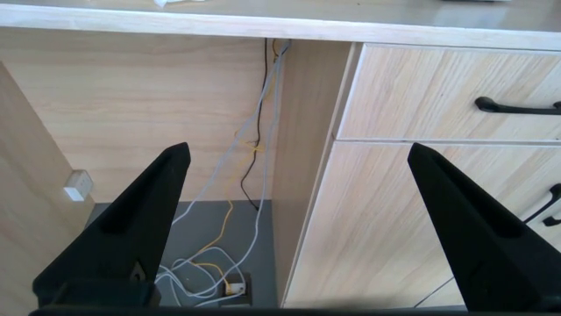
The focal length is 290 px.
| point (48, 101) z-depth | 0.855 metres |
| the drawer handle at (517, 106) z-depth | 0.327 metres |
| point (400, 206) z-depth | 0.467 metres |
